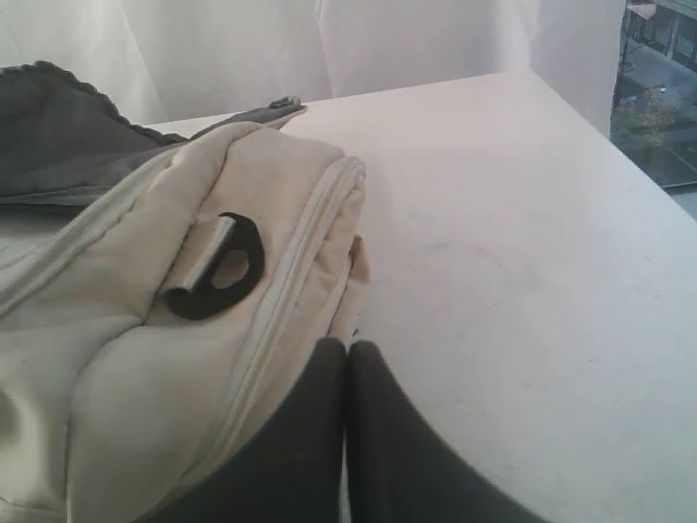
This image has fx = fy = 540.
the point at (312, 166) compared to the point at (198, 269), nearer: The point at (198, 269).
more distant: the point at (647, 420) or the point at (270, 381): The point at (647, 420).
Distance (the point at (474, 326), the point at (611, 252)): 0.12 m.
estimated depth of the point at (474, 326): 0.34 m.
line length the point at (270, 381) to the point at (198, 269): 0.05 m.
